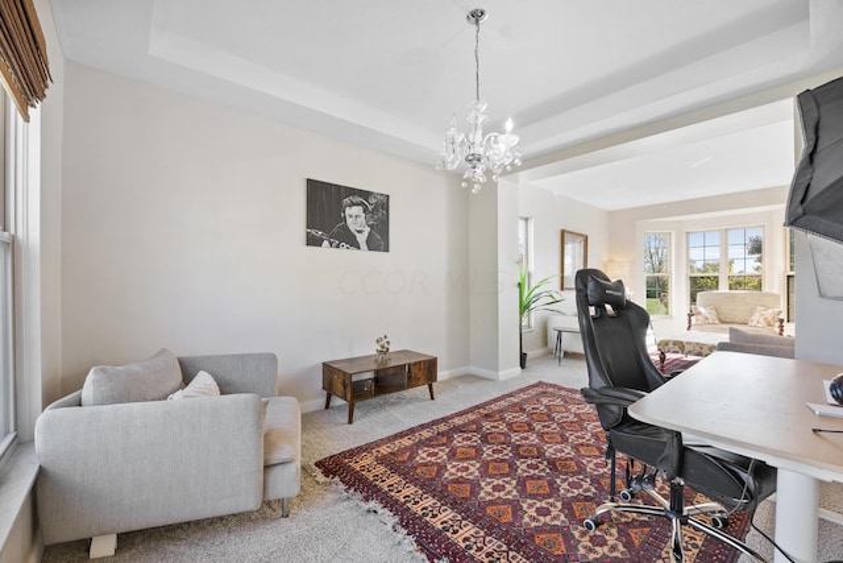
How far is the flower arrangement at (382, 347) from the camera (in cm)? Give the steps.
Edge pixels: (383, 334), (383, 364)
Real span ≈ 28.7 cm
Span in pixels = 364 - 334 = 30 px
Focal length ≈ 370 px
Depth = focal length * real span / span in pixels = 370 * 28.7 / 30 = 354.0 cm
